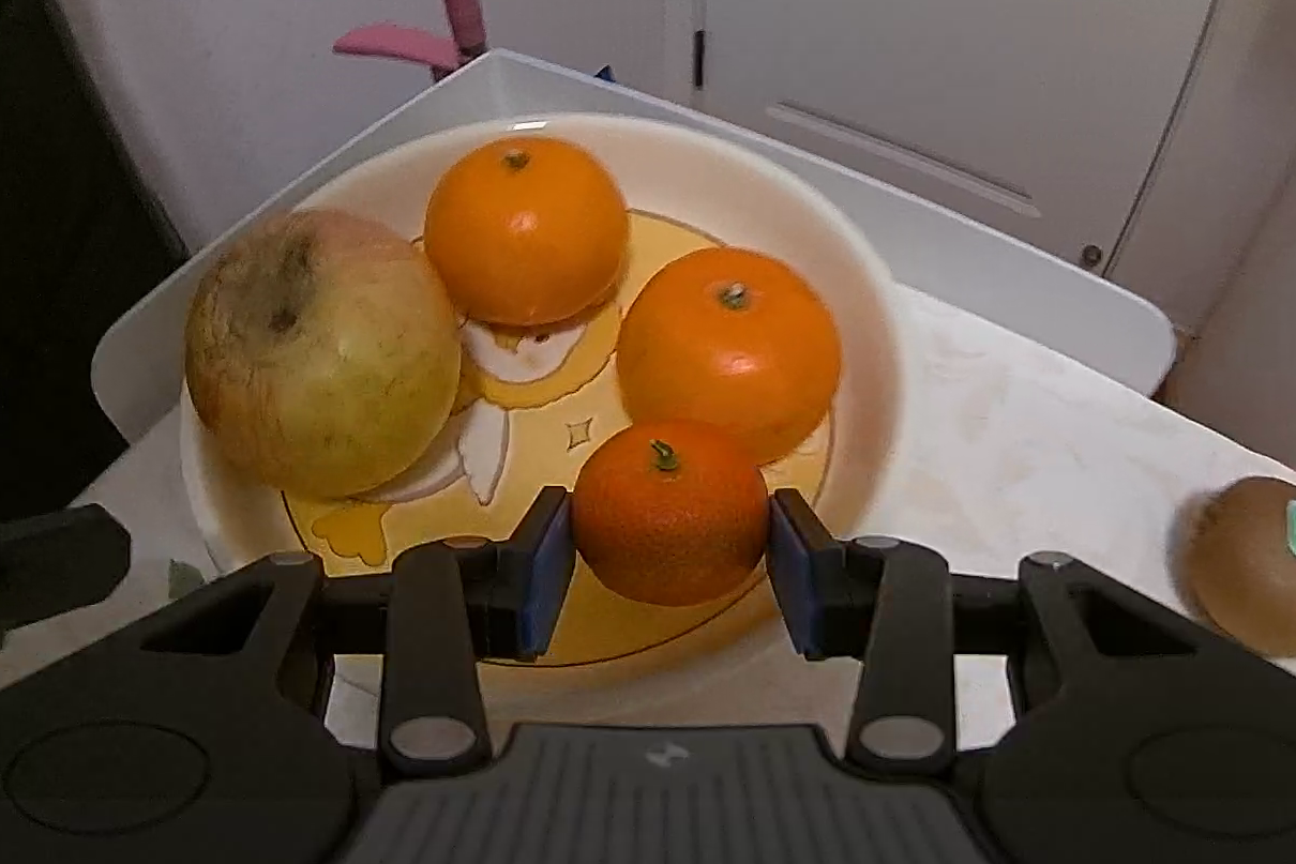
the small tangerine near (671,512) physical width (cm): 3.2
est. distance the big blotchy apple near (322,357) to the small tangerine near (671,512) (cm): 8.5
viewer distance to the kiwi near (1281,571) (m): 0.151
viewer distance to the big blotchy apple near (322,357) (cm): 15.9
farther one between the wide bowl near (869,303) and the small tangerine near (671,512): wide bowl
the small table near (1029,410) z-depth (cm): 22.2
